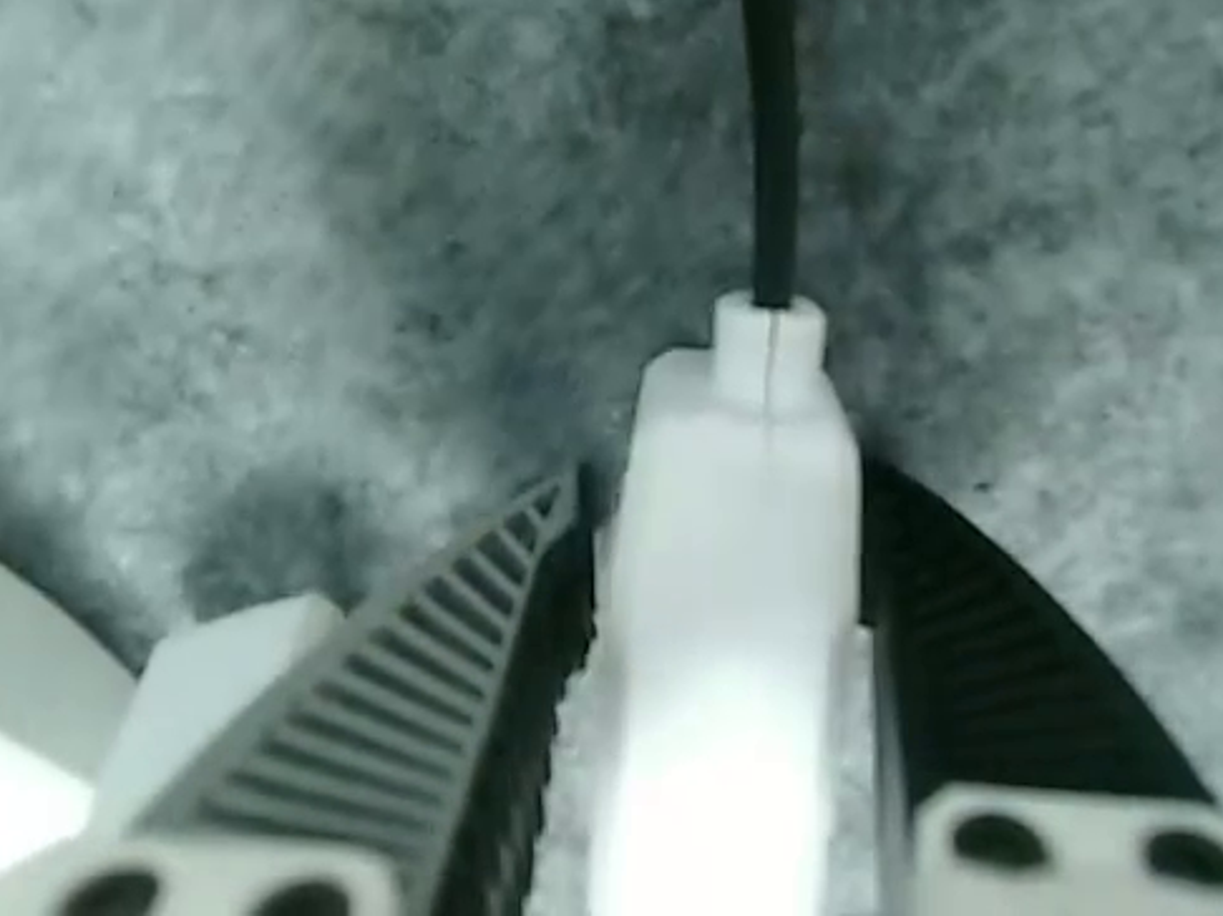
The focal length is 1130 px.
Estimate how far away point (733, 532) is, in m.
0.104
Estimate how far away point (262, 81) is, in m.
0.098
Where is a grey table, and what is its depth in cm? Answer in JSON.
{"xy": [1216, 86], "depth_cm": 10.4}
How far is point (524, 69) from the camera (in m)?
0.099
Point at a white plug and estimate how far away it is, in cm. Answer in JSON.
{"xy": [738, 537], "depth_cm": 10.4}
